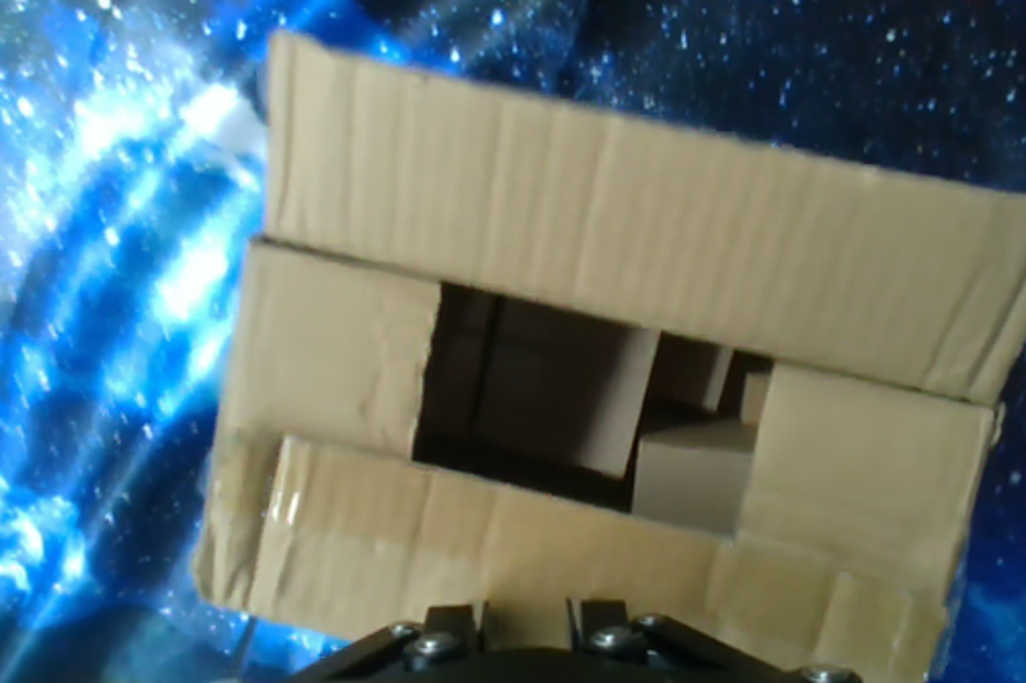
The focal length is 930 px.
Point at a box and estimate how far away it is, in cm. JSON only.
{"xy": [860, 273], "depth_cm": 23.1}
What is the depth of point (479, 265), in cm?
25.1
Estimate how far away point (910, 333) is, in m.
0.237
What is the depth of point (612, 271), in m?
0.244
